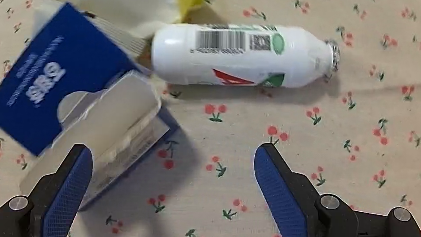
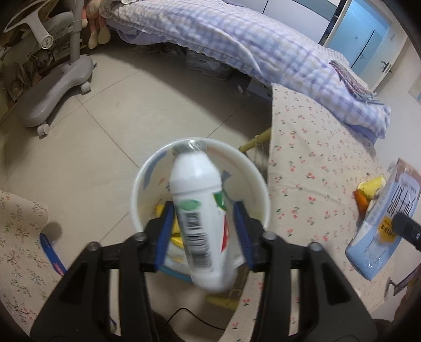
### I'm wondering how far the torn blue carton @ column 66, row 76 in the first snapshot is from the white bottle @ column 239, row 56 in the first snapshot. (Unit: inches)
About 4 inches apart.

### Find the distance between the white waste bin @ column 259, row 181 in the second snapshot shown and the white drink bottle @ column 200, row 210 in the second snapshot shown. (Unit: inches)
About 6 inches apart.

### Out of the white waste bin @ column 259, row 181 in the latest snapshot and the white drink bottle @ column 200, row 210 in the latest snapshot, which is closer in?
The white drink bottle is closest.

